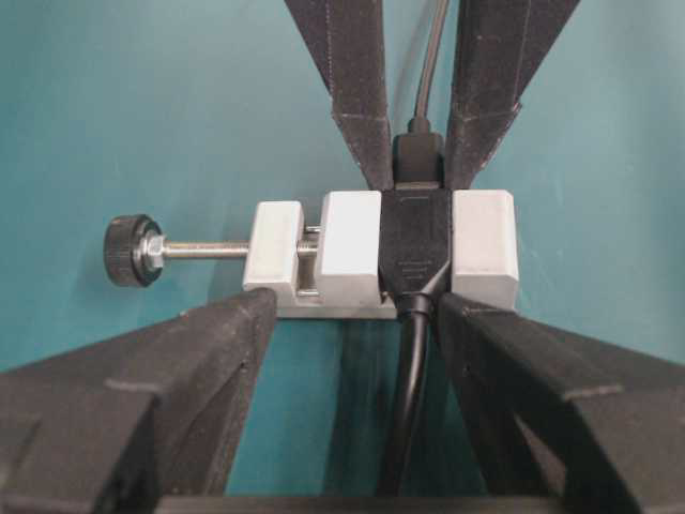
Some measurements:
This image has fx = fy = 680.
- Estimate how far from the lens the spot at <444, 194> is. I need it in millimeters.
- 163 millimetres.
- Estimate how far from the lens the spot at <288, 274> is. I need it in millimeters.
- 163 millimetres.
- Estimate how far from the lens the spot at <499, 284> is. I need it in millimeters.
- 154 millimetres.
